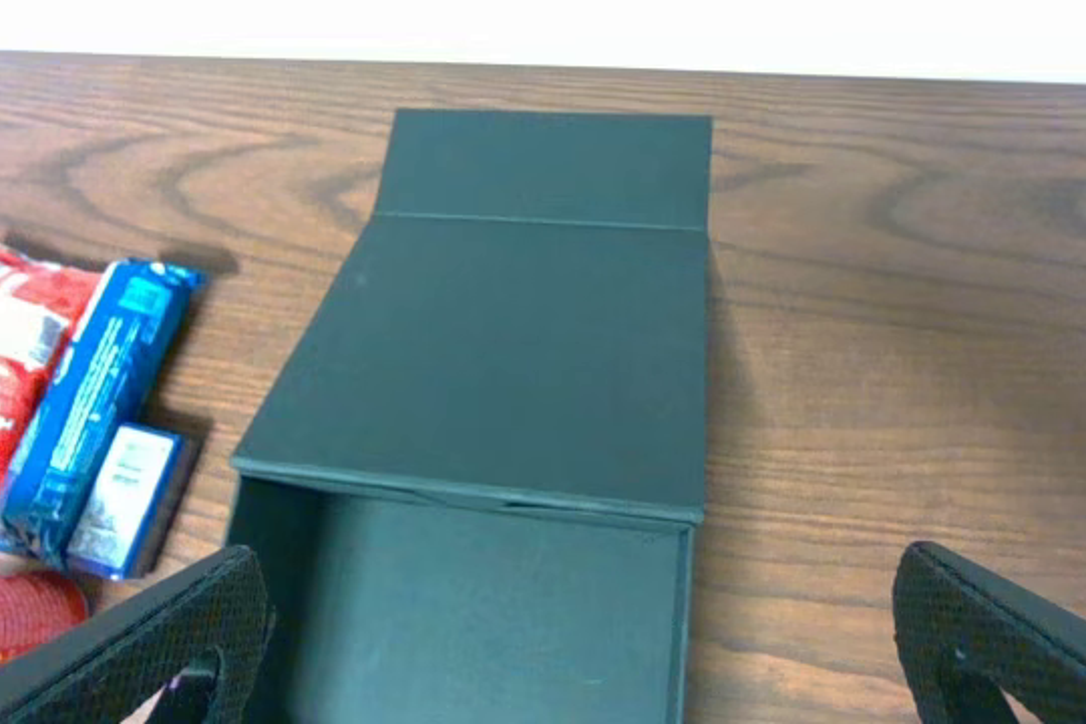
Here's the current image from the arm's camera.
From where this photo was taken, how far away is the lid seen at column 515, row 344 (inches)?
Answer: 13.1in
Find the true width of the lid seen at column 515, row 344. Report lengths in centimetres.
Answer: 20.2cm
